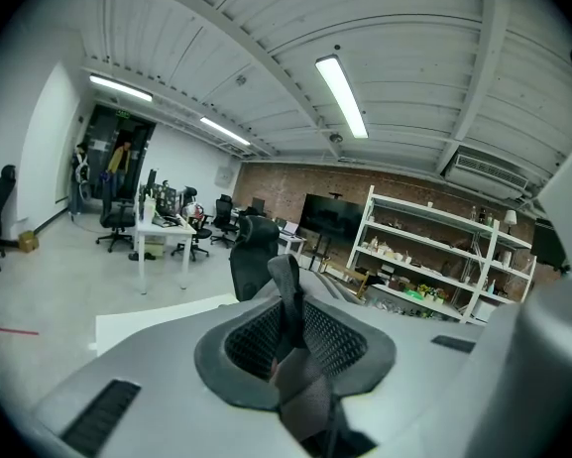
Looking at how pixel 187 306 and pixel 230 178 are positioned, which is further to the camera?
pixel 230 178

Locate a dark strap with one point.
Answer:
(288, 292)

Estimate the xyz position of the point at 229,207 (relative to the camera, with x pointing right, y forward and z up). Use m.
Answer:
(-1.456, 3.723, 0.544)

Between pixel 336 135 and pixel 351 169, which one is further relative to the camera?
pixel 351 169

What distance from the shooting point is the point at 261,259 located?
98.7 centimetres

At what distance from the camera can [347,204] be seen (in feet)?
8.672

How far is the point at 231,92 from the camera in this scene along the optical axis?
1961mm

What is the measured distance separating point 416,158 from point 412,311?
9.090 ft

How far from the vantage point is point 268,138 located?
3.580 m

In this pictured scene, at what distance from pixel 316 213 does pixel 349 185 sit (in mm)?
985

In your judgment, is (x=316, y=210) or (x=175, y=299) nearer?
(x=175, y=299)

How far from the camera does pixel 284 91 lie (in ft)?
4.941

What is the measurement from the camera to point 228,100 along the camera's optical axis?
2.207m

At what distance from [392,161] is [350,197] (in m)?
1.194

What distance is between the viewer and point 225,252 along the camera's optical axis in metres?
3.212

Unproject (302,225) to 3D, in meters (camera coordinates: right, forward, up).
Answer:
(0.358, 3.173, 0.073)

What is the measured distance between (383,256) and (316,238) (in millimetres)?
1517

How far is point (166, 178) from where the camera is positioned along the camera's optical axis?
11.776 feet
